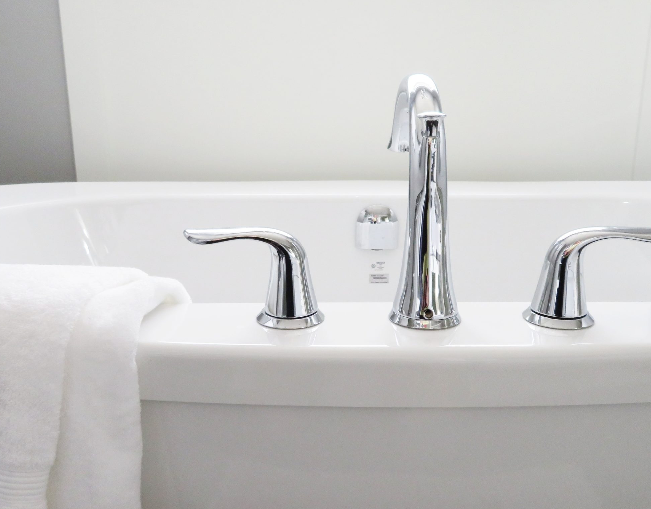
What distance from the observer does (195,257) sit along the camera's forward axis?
1.09m

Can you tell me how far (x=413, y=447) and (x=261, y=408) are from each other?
12 centimetres

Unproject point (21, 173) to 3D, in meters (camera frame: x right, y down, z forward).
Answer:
(-0.67, -0.18, 1.30)

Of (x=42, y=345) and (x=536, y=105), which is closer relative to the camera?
(x=42, y=345)

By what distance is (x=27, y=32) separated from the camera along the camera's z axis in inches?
47.8

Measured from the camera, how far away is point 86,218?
3.45 ft

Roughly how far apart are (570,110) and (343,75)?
49cm

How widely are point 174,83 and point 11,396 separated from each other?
946 millimetres

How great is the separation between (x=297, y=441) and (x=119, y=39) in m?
1.03

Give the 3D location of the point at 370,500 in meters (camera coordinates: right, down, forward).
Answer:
(0.04, 0.19, 0.46)

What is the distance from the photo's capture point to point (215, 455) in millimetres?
461

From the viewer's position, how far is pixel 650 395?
44cm

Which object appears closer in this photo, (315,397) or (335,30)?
(315,397)

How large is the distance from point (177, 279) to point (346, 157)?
1.46 ft

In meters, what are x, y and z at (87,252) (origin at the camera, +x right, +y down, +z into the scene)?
(-0.43, 0.00, 1.05)

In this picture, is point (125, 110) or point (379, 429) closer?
point (379, 429)

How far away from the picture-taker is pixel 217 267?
1.09 m

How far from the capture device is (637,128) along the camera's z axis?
4.22ft

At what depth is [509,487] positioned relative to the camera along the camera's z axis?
0.46 meters

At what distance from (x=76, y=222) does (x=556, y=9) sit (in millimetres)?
1023

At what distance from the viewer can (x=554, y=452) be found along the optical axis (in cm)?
45
